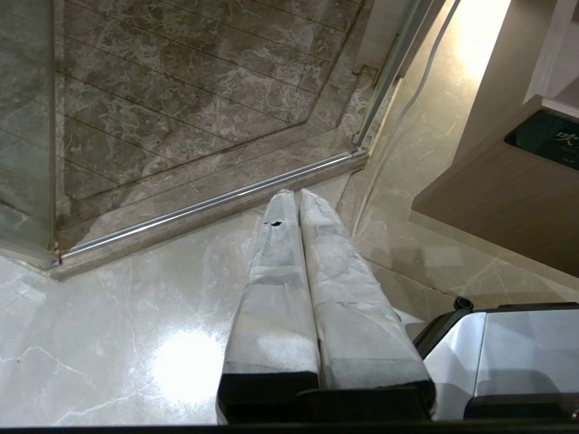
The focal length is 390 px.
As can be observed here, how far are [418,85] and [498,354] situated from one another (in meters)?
0.517

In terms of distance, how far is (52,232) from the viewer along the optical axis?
532 millimetres

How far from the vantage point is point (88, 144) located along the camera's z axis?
1.988 feet

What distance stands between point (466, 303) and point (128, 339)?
44.3 centimetres

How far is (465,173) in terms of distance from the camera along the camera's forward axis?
0.357 m

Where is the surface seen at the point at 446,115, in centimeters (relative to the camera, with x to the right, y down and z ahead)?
(27.3, -18.1, 72.5)

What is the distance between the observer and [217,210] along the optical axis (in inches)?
23.26

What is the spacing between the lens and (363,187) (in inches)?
25.91

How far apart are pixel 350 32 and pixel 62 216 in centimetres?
58.7

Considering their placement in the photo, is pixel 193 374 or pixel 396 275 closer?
pixel 193 374

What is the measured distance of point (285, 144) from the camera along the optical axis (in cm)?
65.1

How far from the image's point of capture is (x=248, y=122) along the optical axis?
0.654m

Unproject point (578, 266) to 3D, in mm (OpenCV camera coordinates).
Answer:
(307, 54, 444)

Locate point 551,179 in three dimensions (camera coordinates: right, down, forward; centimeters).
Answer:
(20.1, -2.9, 31.9)

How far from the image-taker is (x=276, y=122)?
66.0cm

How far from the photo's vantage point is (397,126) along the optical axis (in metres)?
0.701

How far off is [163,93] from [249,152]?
0.592ft

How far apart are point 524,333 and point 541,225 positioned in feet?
0.343

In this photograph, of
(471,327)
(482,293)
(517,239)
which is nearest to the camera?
(471,327)

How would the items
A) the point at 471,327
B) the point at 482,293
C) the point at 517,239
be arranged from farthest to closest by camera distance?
the point at 482,293
the point at 517,239
the point at 471,327

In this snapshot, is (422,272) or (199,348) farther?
(422,272)

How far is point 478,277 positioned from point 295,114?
1.289 feet

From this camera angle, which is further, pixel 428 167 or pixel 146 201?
pixel 428 167
